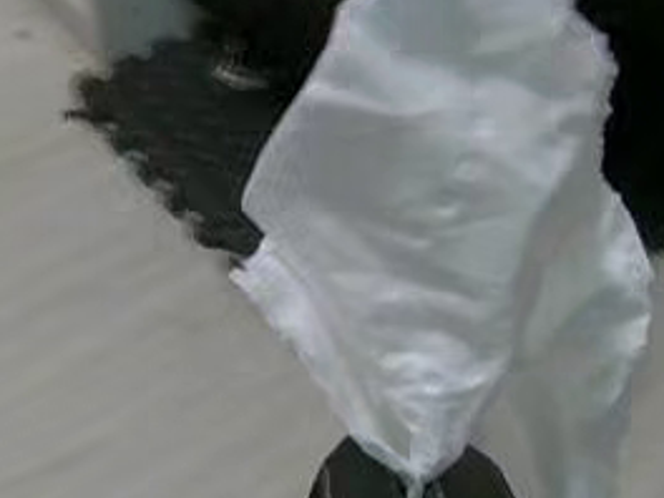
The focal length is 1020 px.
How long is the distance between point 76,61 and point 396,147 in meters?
1.139

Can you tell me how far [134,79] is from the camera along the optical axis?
113.0 centimetres

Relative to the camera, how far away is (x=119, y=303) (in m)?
0.975

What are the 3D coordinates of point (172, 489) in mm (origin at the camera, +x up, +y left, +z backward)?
(-207, 137, -864)

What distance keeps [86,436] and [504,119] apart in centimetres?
84.0

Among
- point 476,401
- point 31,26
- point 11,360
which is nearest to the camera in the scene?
point 476,401

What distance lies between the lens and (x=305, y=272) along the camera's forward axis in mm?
114

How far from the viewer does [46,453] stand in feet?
2.886

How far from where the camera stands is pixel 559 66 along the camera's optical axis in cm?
10.5

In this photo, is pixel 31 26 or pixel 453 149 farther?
pixel 31 26

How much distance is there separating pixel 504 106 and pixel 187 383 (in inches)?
33.22

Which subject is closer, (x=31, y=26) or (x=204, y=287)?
(x=204, y=287)

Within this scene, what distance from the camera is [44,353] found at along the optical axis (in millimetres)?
940

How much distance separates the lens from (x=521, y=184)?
10.2 cm

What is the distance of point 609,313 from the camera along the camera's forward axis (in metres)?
0.118

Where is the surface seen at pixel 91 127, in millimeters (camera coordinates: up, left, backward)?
(131, 261, -1121)

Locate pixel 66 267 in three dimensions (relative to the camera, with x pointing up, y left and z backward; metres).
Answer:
(-0.020, 0.260, -1.001)

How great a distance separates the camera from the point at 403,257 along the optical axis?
4.22 inches

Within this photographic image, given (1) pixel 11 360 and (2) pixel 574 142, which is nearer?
(2) pixel 574 142

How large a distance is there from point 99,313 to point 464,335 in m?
0.899

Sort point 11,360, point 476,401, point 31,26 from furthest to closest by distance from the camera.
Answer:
point 31,26 > point 11,360 > point 476,401

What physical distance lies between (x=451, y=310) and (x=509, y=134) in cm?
1.8
